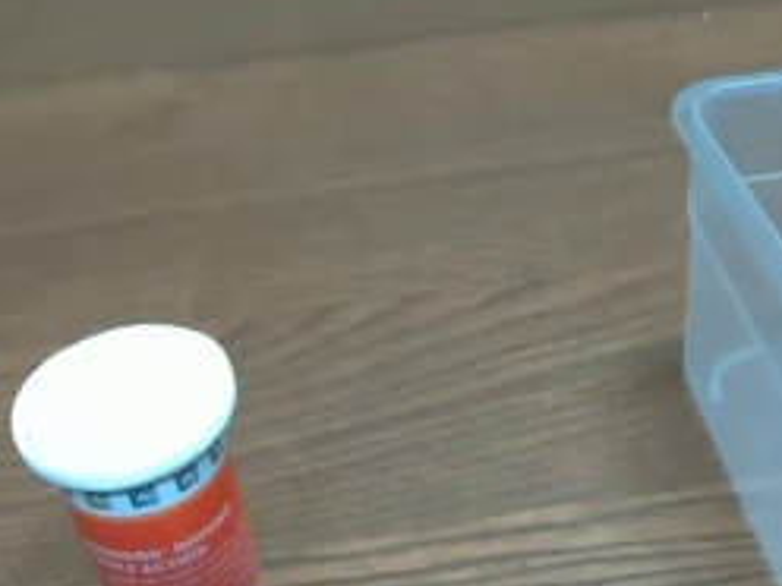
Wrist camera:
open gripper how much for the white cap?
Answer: 33 millimetres
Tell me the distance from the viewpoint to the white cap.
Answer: 155 millimetres
